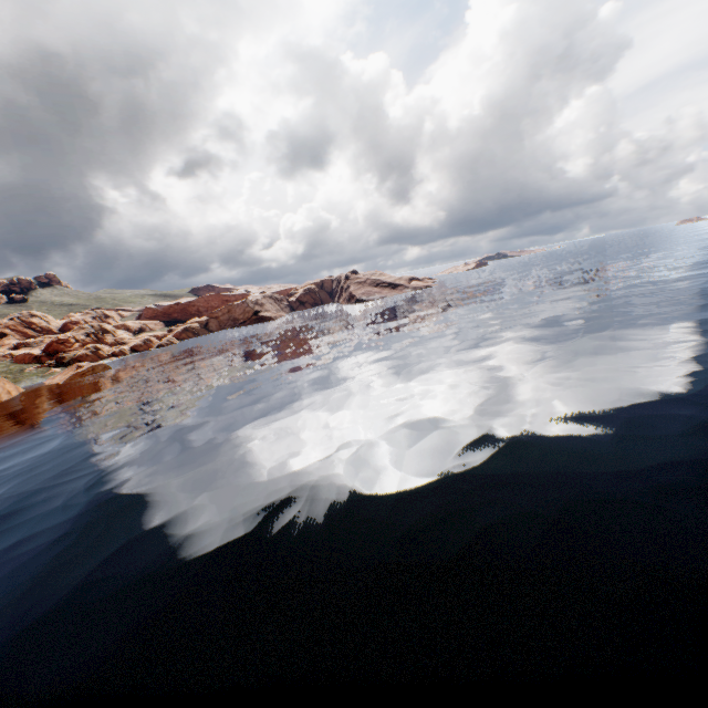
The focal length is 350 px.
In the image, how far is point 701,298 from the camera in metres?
34.5

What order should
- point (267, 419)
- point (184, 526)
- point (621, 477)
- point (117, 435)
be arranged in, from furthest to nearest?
point (117, 435)
point (267, 419)
point (184, 526)
point (621, 477)

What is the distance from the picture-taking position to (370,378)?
2952 cm

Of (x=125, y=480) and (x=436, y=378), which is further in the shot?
(x=436, y=378)

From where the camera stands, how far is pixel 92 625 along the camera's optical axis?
10.6m

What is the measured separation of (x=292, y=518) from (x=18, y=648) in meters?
8.40

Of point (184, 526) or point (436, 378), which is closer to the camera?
point (184, 526)

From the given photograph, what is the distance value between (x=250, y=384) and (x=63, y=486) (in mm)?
17079

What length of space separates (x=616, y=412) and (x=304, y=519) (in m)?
15.1

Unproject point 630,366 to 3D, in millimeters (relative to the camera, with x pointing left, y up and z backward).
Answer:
(-16824, -775, -21578)

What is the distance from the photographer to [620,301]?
4012 cm

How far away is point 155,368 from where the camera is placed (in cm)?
5803

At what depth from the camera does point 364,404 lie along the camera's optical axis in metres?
24.0

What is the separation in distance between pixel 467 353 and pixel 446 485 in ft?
63.9

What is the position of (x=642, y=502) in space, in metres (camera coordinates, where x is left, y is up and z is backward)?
(-9.01, -4.65, -11.07)

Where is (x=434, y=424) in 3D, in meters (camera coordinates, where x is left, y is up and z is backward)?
(-4.31, -3.78, -19.03)

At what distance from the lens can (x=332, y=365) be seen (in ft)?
120

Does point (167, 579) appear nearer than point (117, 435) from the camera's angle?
Yes

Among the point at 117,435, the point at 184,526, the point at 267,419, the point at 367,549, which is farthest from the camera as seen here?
the point at 117,435

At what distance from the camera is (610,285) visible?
51.6m

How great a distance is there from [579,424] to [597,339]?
15.5 metres

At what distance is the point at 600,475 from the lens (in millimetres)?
12680

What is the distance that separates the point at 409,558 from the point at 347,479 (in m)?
5.22
